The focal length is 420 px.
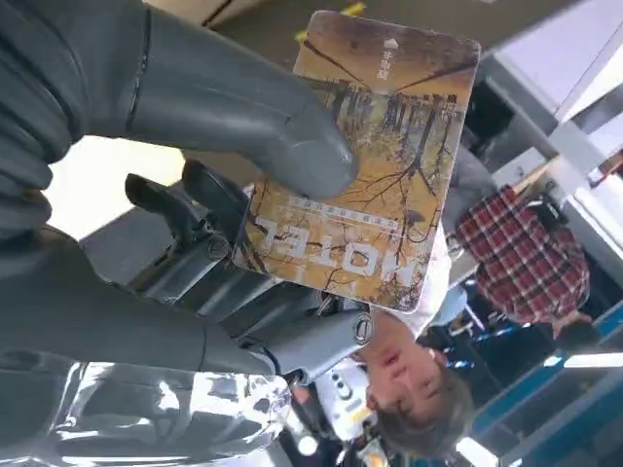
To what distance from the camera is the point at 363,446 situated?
6.327 ft

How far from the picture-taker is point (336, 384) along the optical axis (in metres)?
1.957

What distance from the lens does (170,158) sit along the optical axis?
591 millimetres

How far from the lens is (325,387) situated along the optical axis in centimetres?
197.2

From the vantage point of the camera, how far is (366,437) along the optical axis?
6.311ft
